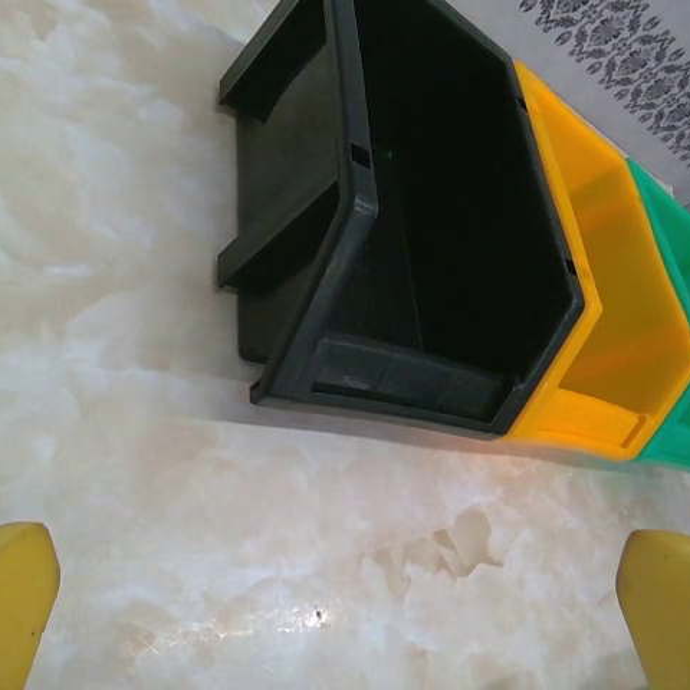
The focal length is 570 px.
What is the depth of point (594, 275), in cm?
33.9
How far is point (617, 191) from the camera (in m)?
0.338
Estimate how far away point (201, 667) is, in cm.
15.7
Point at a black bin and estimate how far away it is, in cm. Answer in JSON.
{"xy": [397, 265], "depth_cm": 28.2}
